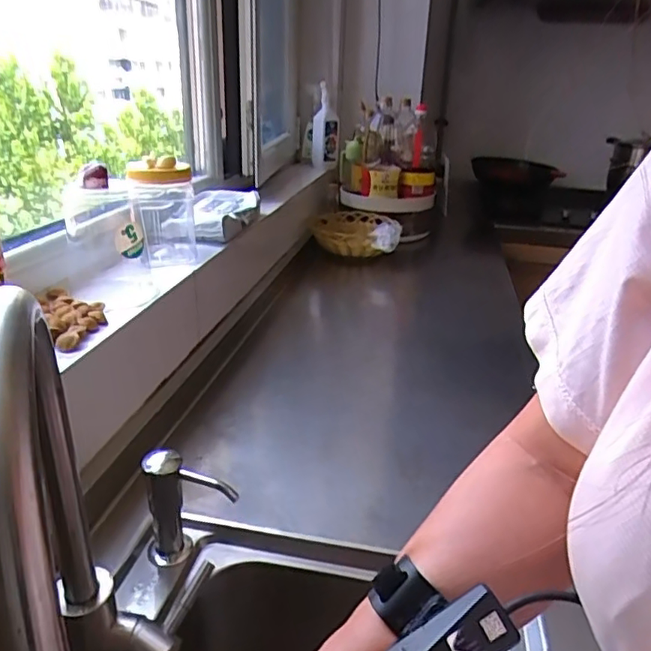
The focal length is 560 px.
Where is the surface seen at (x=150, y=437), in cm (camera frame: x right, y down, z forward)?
(-21.6, 13.8, 68.5)

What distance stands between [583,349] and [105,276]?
0.645m

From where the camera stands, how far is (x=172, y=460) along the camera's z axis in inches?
21.32

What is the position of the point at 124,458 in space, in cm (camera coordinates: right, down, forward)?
(-23.4, 15.5, 64.5)

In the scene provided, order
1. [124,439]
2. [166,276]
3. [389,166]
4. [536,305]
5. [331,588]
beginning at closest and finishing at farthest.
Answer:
[536,305]
[331,588]
[124,439]
[166,276]
[389,166]

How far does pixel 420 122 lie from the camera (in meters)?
1.607

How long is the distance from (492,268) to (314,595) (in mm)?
1182

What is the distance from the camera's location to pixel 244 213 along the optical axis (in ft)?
3.410

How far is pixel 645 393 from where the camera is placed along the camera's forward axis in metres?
0.245

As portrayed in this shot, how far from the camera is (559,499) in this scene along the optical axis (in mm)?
342

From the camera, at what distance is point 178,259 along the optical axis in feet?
2.875

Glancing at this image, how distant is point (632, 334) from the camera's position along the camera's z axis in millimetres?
278

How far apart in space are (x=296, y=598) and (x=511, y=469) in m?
0.335

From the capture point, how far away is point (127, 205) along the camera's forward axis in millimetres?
736

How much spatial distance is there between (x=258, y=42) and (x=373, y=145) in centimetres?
43.2

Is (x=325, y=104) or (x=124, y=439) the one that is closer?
(x=124, y=439)

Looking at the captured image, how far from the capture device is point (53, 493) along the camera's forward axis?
37.8cm

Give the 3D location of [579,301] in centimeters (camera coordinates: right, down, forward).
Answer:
(15.0, -1.4, 32.9)

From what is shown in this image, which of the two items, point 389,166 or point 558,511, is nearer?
point 558,511

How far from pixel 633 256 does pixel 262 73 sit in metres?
1.231

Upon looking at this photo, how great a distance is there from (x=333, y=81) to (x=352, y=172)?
11.90 inches

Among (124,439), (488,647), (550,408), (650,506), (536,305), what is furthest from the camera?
(124,439)

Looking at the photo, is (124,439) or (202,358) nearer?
(124,439)
